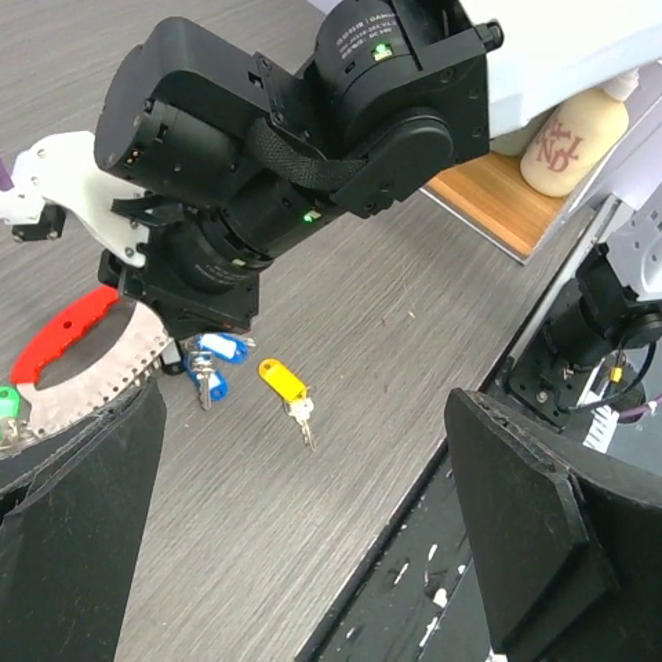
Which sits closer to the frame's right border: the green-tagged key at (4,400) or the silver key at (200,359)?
the silver key

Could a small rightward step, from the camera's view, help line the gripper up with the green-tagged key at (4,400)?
no

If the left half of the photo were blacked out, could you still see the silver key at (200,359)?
no

